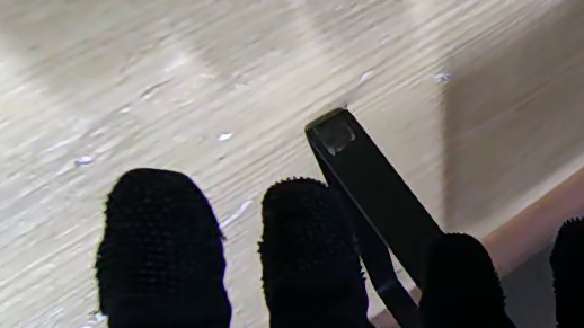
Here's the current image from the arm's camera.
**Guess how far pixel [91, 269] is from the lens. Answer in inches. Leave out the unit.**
7.7

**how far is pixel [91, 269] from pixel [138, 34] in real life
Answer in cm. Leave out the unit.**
8.4

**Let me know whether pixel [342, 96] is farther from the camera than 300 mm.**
nope

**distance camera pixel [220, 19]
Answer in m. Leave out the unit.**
0.144

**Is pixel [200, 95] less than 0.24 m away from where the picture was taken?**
yep

